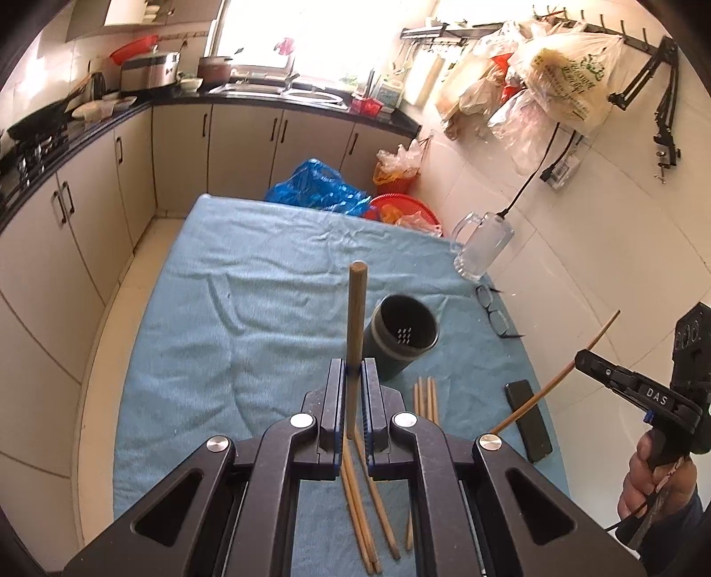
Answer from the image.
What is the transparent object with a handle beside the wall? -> It is a clear mug or jug with a handle.
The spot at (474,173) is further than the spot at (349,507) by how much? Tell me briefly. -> I'd say 62.3 centimeters.
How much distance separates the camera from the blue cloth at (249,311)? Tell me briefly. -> 36.6 centimeters or so.
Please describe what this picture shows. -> The picture shows a black gripper holding a wooden stick over a table covered with blue cloth in a kitchen, with more sticks and several other items on the table and a second, hand-held gripper at the right.
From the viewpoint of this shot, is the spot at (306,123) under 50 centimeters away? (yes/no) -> No
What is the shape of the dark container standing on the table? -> The dark container is cylindrical, with a round open top.
